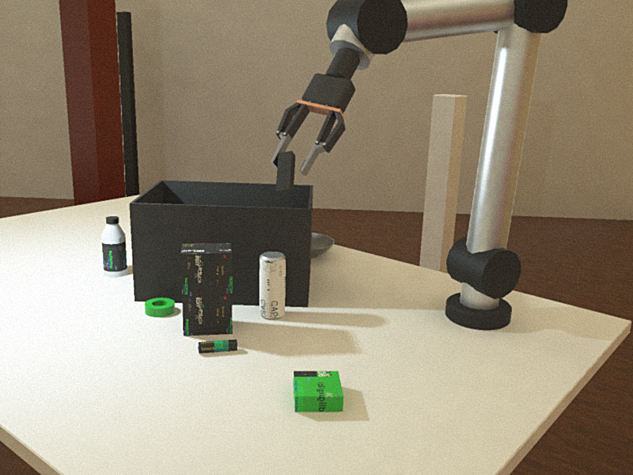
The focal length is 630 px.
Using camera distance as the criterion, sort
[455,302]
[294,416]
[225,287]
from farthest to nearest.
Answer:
[455,302], [225,287], [294,416]

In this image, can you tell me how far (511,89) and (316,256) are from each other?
71.3cm

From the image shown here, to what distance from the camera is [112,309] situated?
1.328 m

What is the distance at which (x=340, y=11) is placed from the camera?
111.6 centimetres

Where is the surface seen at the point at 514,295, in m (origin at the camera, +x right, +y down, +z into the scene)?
(0.467, 0.137, 1.484)

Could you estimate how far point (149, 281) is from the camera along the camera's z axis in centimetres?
136.2

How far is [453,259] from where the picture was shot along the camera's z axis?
4.335 feet

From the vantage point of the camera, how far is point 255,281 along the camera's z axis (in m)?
1.359

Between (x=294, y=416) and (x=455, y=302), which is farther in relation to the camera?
(x=455, y=302)

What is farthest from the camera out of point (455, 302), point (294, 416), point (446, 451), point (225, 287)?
point (455, 302)

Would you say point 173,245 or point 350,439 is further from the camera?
point 173,245

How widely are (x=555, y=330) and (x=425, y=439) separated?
1.718 feet

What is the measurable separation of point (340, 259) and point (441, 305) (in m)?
0.384

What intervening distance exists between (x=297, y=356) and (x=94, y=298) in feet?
1.709

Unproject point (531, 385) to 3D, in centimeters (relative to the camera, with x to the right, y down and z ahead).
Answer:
(36.5, 25.2, 107.0)

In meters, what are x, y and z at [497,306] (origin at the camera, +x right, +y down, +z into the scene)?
(0.379, 0.145, 1.318)

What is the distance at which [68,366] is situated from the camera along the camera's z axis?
108.3cm

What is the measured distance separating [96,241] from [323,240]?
0.651 metres

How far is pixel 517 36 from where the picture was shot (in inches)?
45.96

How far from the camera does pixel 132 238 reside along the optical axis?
4.383ft

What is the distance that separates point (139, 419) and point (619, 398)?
1.884 meters

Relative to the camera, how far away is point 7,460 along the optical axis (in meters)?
1.787

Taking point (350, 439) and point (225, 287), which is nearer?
point (350, 439)
